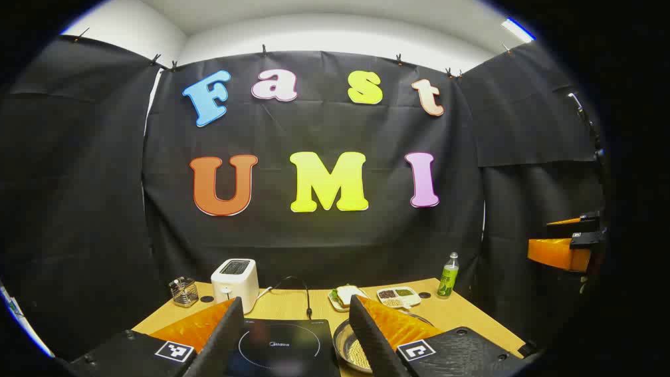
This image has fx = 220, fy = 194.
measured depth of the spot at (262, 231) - 83.6 cm
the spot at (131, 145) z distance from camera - 58.6 cm
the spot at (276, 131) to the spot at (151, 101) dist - 74.8 cm
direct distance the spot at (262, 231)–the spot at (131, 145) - 76.1 cm
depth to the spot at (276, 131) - 91.5 cm
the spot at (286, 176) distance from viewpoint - 89.6 cm
